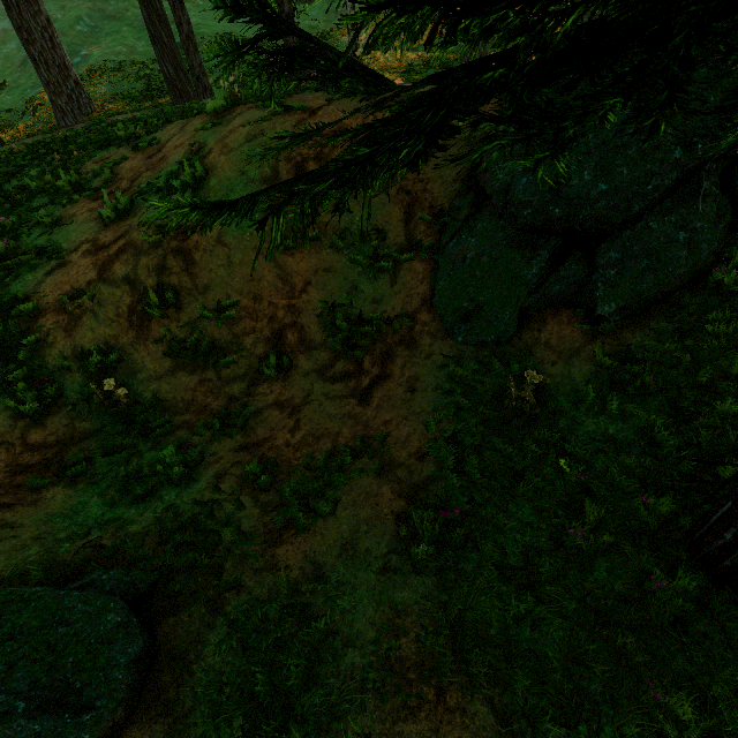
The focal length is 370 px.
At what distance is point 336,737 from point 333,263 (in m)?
6.50

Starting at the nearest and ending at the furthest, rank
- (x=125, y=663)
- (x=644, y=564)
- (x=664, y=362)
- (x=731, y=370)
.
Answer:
(x=125, y=663) → (x=644, y=564) → (x=731, y=370) → (x=664, y=362)

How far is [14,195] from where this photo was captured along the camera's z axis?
10.0 meters

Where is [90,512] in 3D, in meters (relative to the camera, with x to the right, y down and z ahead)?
(-3.51, 1.81, 4.65)

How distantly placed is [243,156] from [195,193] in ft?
3.97

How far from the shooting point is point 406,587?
347cm

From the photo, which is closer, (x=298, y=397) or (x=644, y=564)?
(x=644, y=564)

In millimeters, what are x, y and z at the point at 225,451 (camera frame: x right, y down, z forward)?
(-2078, 1193, 5340)

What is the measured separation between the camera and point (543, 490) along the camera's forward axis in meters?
4.15

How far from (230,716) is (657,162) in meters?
7.55

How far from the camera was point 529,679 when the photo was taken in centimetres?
278

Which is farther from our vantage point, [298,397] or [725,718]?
[298,397]

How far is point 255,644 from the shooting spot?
3215 mm

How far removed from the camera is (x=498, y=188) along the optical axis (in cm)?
624

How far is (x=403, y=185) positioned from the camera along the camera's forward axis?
23.3ft

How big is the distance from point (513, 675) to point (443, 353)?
13.9 feet

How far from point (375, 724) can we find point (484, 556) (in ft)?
5.29

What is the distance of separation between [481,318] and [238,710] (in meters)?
5.47

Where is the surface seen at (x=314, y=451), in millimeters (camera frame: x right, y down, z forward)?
(-763, 1149, 5141)

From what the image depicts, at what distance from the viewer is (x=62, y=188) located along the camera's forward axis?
372 inches

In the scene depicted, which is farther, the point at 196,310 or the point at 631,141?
the point at 196,310

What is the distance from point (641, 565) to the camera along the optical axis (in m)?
3.38

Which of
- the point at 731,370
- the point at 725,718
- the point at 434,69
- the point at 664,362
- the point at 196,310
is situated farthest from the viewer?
the point at 434,69
